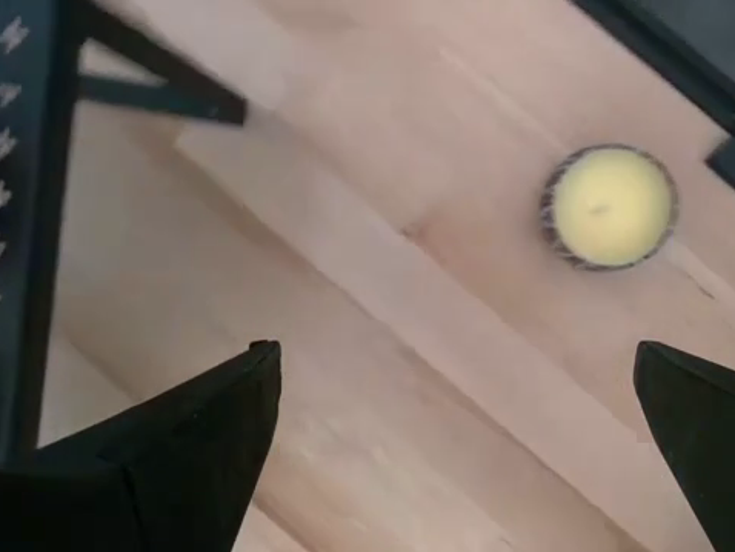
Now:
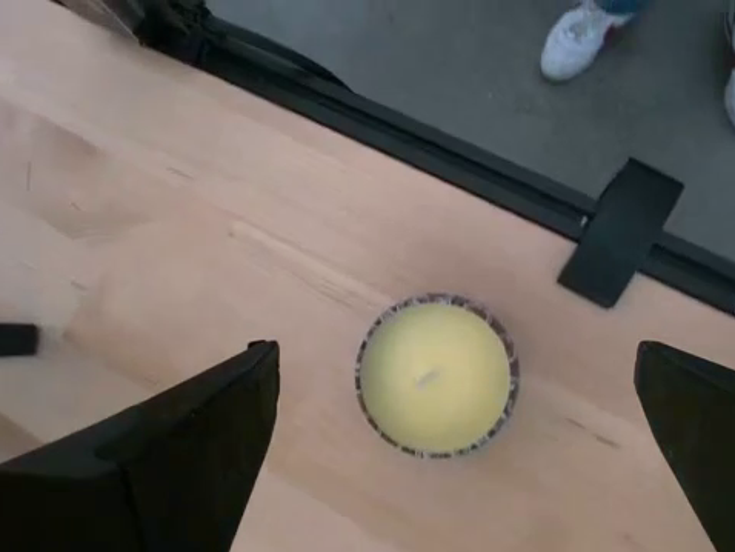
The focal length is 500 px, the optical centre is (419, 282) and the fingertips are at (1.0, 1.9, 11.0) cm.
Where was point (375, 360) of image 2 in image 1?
[571, 185]
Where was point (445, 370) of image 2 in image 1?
[618, 208]
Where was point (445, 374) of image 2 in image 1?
[616, 210]
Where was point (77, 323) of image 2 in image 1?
[285, 109]
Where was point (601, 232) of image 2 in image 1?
out of view
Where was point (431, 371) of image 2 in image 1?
[606, 205]
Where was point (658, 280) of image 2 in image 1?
out of view
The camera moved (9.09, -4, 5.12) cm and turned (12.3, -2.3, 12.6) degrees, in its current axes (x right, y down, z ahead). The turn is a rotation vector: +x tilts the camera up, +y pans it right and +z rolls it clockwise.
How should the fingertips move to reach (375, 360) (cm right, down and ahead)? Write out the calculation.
In image 1: (571, 185)
Lens distortion: small
Corrected for the turn = (571, 185) rotated by (-12.3, 2.3, -12.6) degrees = (576, 260)
Shift in x = 576 - 375 = 201 px
Pixels from centre = 576 - 419 = 157 px
Depth = (focal length × move right - pixels from centre × move ahead) / shift = (500 × 9.09 - 157 × 5.12) / 201 = (4545 - 803.84) / 201 = 3741.16 / 201 = 18.6 cm
Right of the camera = (x - centre x) × depth / focal length = (375 - 419) × 18.6 / 500 = -1.6 cm
Down from the camera = (y - centre y) × depth / focal length = (360 - 282) × 18.6 / 500 = 2.9 cm
Offset = (right, down, depth) - fingertips = (-1.6, 2.9, 18.6) - (1.0, 1.9, 11.0) = (-2.6, 1.0, 7.6) cm
Between the fingers? no
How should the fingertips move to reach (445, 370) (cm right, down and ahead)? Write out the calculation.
In image 1: (618, 208)
Lens distortion: small
Corrected for the turn = (618, 208) rotated by (-12.3, 2.3, -12.6) degrees = (628, 271)
Shift in x = 628 - 445 = 183 px
Pixels from centre = 628 - 419 = 209 px
Depth = (focal length × move right - pixels from centre × move ahead) / shift = (500 × 9.09 - 209 × 5.12) / 183 = (4545 - 1070.08) / 183 = 3474.92 / 183 = 19.0 cm
Right of the camera = (x - centre x) × depth / focal length = (445 - 419) × 19.0 / 500 = 1.0 cm
Down from the camera = (y - centre y) × depth / focal length = (370 - 282) × 19.0 / 500 = 3.3 cm
Offset = (right, down, depth) - fingertips = (1.0, 3.3, 19.0) - (1.0, 1.9, 11.0) = (0.0, 1.4, 8.0) cm
Between the fingers? no
